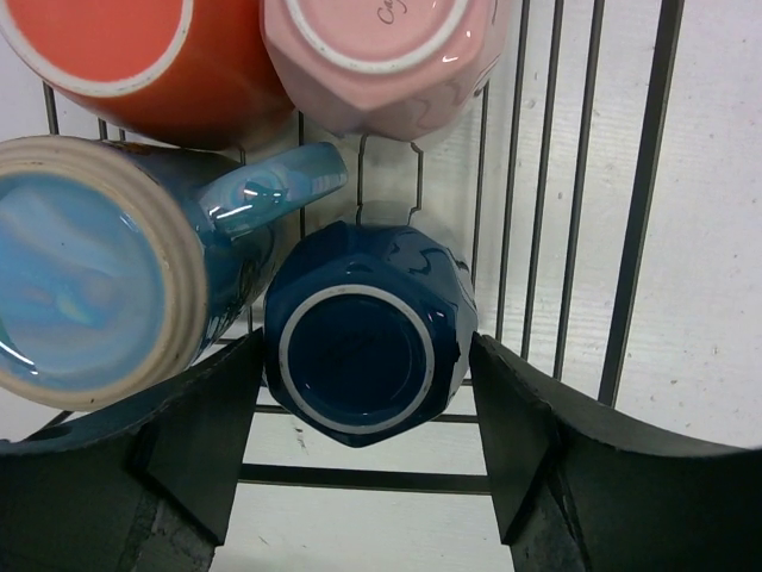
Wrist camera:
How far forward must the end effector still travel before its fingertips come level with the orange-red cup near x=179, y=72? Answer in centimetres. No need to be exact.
5 centimetres or so.
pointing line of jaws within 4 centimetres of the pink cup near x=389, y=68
No
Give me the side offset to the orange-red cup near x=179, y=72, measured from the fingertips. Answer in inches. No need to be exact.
Roughly 2 inches left.
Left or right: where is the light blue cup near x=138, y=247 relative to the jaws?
I'd say left.
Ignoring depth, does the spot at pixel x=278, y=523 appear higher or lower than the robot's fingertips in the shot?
The spot at pixel x=278, y=523 is lower in the shot.
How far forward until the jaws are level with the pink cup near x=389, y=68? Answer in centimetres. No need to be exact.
It's 4 centimetres.
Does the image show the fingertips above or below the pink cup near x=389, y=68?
The fingertips appear below the pink cup near x=389, y=68 in the image.
